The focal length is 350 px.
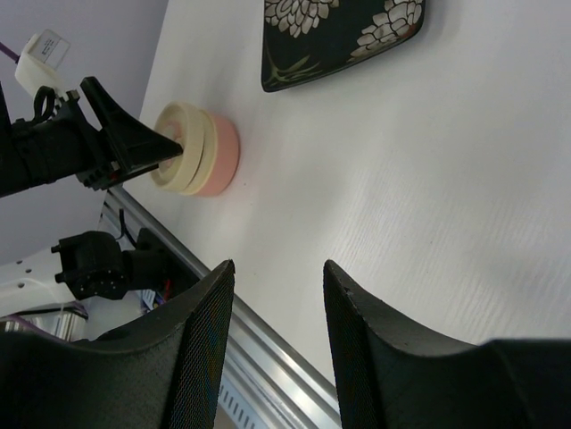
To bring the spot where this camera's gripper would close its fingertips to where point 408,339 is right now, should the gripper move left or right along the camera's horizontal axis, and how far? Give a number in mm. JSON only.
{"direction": "right", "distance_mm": 29}

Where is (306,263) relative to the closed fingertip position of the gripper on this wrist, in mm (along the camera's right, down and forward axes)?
(26, 29, 227)

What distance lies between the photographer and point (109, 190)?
0.757m

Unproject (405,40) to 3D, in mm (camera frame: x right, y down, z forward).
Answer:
(99, -145, 286)

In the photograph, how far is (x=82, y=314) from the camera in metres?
0.788

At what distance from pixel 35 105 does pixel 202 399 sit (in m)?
0.380

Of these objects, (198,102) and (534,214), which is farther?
(198,102)

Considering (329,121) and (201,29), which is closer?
(329,121)

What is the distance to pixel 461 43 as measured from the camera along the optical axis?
0.927 feet

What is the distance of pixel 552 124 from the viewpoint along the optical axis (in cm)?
23.8

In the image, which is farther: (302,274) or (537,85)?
(302,274)

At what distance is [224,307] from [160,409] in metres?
0.055

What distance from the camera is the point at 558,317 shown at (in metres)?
0.228

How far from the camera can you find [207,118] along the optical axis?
439 millimetres

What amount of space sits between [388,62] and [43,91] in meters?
0.338

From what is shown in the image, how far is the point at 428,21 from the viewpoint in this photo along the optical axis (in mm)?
302

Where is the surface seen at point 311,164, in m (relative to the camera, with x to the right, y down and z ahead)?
(0.029, -0.057, 0.381)

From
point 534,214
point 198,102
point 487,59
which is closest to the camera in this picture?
point 534,214

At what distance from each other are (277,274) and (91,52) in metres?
0.575

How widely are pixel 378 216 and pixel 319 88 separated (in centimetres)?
15.8

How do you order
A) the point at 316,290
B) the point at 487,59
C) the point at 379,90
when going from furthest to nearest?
the point at 316,290
the point at 379,90
the point at 487,59

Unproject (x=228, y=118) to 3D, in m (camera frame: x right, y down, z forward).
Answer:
(-0.079, -0.138, 0.487)

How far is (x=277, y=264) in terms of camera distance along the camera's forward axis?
405 mm

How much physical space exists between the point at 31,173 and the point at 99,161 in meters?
0.059

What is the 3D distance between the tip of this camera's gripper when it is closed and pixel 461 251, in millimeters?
187

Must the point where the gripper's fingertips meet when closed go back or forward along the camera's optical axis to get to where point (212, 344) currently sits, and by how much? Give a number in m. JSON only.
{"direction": "back", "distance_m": 0.051}

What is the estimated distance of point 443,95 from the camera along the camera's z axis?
0.949 ft
